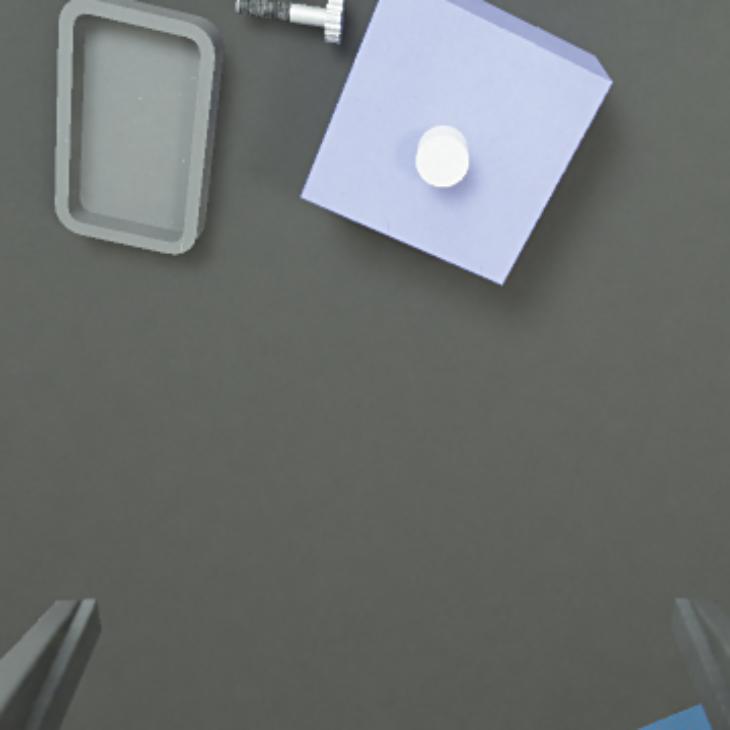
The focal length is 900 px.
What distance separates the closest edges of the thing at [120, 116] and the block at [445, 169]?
roughly 5 cm
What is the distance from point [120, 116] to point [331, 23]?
roughly 11 cm
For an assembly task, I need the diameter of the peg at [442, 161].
roughly 2 cm
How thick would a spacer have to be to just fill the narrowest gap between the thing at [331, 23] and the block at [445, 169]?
roughly 1 cm
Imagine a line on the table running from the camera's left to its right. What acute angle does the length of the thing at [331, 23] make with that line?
roughly 6 degrees
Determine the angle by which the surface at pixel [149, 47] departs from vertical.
roughly 90 degrees
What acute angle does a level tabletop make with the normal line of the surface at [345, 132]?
roughly 90 degrees
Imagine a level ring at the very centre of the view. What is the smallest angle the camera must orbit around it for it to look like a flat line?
roughly 60 degrees
